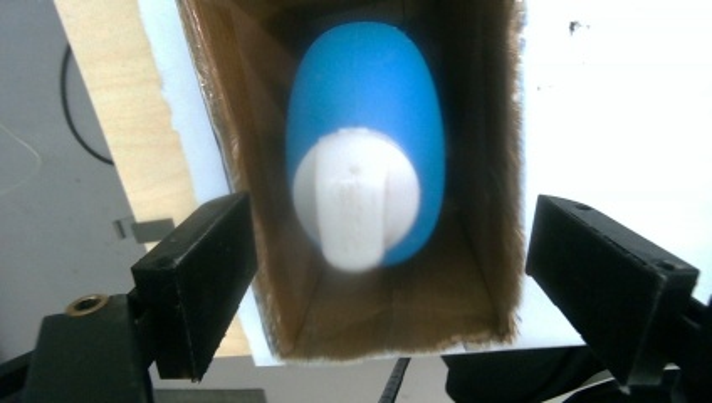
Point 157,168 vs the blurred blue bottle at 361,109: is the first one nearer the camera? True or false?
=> False.
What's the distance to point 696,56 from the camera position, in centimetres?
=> Around 23.9 centimetres.
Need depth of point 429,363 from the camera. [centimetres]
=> Around 108.2 centimetres.
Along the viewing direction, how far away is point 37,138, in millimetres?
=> Around 1036 millimetres.
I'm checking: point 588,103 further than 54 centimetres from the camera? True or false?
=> False.
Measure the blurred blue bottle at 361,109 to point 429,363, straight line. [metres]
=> Around 1.140 metres.
